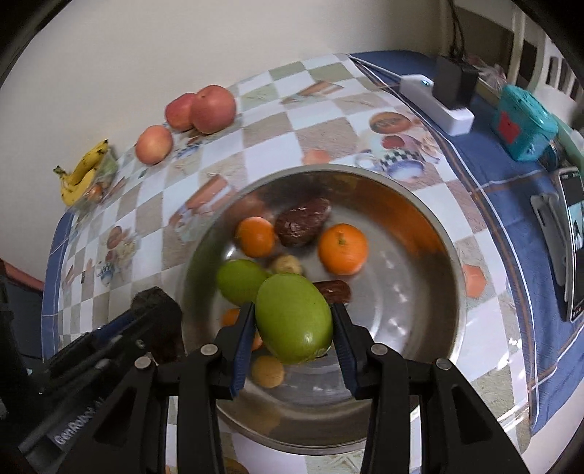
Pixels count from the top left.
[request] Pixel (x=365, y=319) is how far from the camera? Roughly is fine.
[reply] 0.17 meters
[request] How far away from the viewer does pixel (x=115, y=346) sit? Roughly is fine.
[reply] 0.08 meters
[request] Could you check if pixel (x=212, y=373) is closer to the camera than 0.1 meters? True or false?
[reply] True
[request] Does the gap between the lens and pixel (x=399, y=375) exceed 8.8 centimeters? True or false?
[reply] False
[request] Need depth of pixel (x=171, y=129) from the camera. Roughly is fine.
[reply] 0.37 meters
